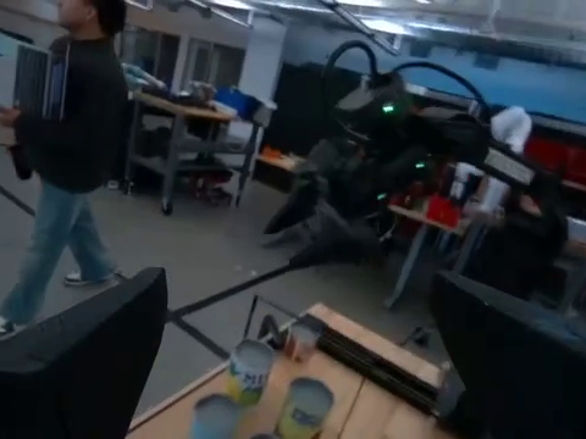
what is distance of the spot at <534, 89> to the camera Roughly 4517 mm from the viewpoint.
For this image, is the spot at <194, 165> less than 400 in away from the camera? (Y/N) Y.
